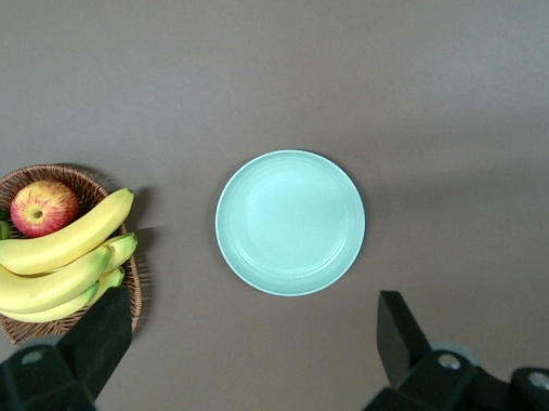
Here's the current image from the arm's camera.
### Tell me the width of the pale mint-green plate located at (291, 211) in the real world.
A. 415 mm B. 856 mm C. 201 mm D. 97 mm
C. 201 mm

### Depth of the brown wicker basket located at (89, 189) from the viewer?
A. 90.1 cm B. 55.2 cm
B. 55.2 cm

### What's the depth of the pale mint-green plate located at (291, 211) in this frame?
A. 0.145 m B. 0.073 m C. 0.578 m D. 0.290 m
C. 0.578 m

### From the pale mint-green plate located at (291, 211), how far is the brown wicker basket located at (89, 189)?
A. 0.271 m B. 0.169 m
A. 0.271 m

